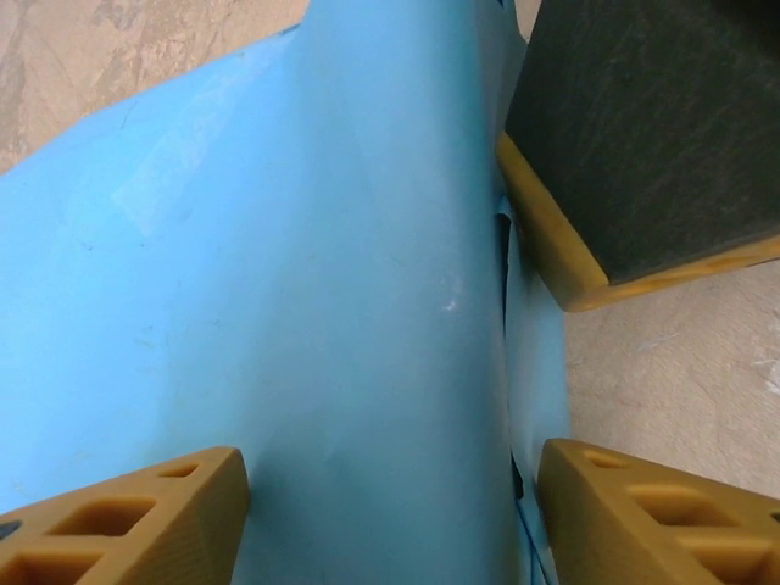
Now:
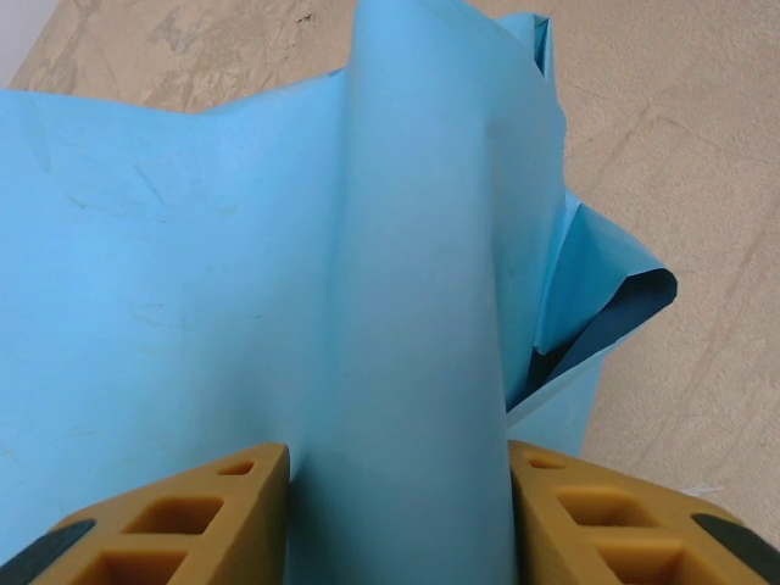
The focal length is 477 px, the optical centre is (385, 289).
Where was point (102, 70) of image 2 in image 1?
[50, 60]
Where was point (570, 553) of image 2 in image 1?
on the gripper
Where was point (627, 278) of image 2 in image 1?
moved
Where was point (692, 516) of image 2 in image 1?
on the gripper
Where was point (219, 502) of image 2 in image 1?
on the gripper
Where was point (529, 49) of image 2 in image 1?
out of view
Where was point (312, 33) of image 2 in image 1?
out of view
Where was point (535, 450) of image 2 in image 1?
on the gripper
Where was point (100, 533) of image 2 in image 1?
on the gripper
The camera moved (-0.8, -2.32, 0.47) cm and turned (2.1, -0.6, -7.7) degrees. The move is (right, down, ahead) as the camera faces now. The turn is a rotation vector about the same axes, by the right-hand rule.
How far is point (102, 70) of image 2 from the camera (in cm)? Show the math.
In image 1: (50, 60)
Lens distortion: small
Without the rotation = (50, 60) rotated by (-2.1, 0.6, 7.7) degrees = (95, 41)
Parallax in y = 41 - 70 = -29 px
Pixels from centre = 41 - 289 = -248 px
Depth = (focal length × move down - pixels from centre × move ahead) / parallax = (477 × (-2.32) - (-248) × 0.47) / (-29) = (-1106.64 - (-116.56)) / (-29) = -990.08 / (-29) = 34.1 cm
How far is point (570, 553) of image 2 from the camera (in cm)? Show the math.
In image 1: it moves with the camera, so can't triangulate
Estimated depth ≈ 5.6 cm
